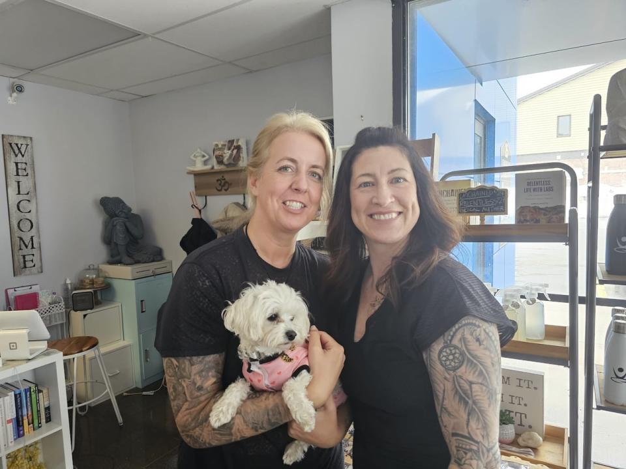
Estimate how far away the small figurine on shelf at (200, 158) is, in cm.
385.0
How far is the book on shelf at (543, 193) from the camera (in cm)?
155.8
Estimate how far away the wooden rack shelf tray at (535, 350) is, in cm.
158.3
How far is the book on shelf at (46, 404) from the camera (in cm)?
252.0
